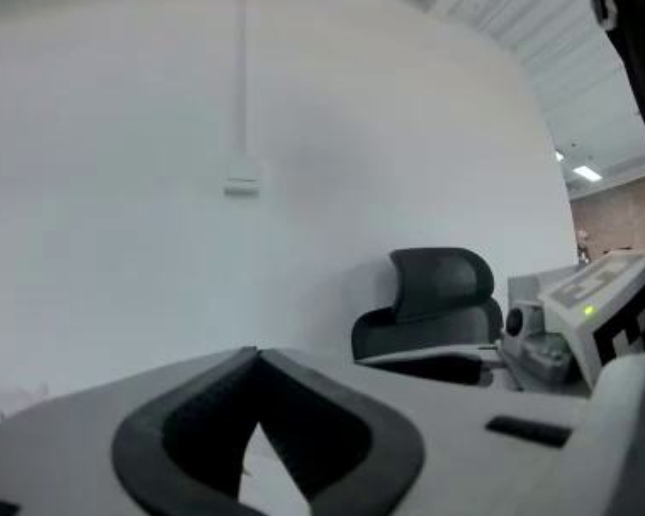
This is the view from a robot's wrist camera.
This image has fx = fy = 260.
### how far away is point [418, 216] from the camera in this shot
approx. 79.2 cm

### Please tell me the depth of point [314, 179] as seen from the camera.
approx. 66.6 cm

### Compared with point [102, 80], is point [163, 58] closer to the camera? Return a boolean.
false

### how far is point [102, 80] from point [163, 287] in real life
approx. 63.8 cm

